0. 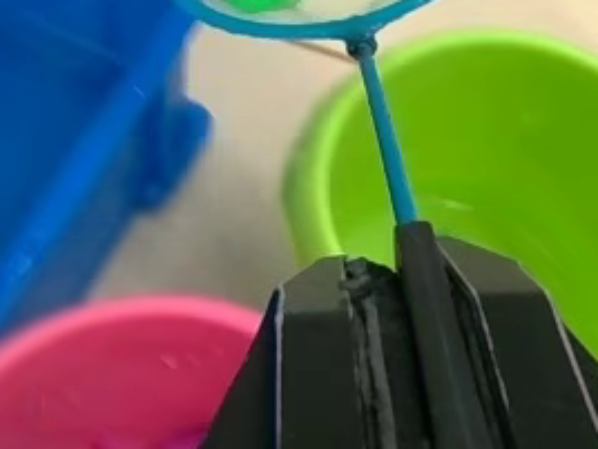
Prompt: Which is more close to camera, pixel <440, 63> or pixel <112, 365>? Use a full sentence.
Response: Weighing pixel <440, 63> against pixel <112, 365> for camera distance, the nearer is pixel <112, 365>.

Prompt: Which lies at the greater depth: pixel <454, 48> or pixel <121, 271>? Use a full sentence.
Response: Of the two, pixel <454, 48> and pixel <121, 271>, the farther is pixel <121, 271>.

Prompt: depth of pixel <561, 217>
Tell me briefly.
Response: Looking through the camera, pixel <561, 217> is about 0.276 metres away.

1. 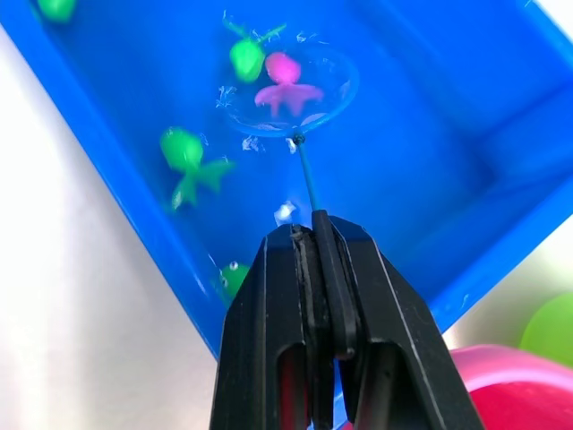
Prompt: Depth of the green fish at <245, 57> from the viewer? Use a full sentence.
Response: The photo places the green fish at <245, 57> at a depth of 0.175 metres.

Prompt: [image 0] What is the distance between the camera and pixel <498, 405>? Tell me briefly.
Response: The camera is separated from pixel <498, 405> by 0.064 metres.

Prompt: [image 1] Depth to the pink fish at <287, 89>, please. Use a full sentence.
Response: The pink fish at <287, 89> is at a depth of 0.184 metres.

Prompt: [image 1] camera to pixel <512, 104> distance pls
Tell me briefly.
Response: The range from the camera to pixel <512, 104> is 0.175 metres.

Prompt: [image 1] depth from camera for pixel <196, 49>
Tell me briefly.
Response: The depth of pixel <196, 49> is 0.186 metres.

